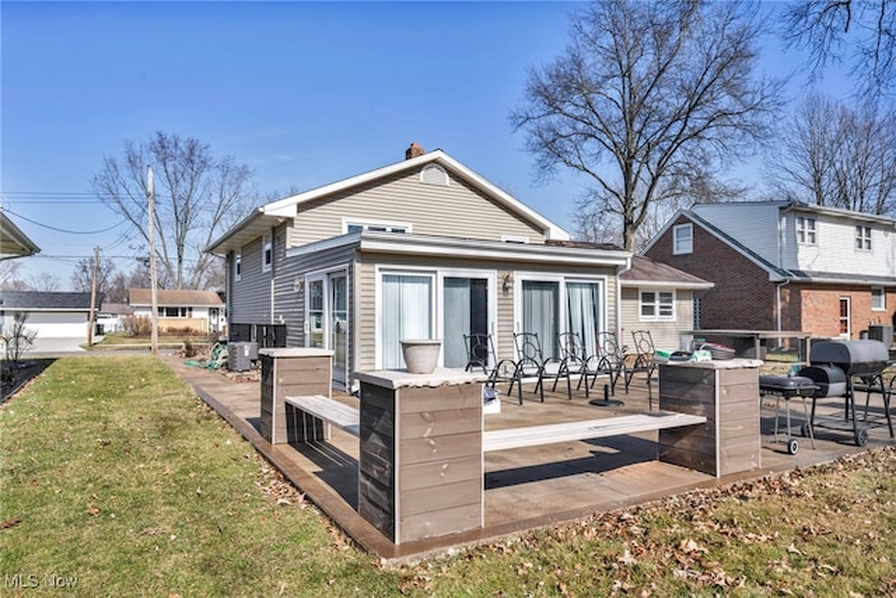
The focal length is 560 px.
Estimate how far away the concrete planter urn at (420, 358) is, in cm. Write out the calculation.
Edges: (400, 345), (441, 345)
Actual size ≈ 25.5 cm
Apparent size = 441 − 400 = 41 px
Depth = focal length × actual size ÷ apparent size = 560 × 25.5 ÷ 41 = 348.3 cm
